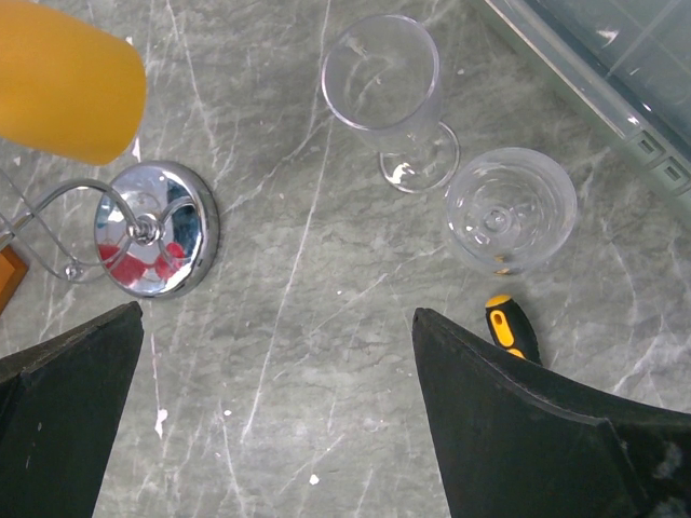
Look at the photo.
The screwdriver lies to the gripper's right.
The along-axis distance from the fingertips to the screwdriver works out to 4.4 inches.
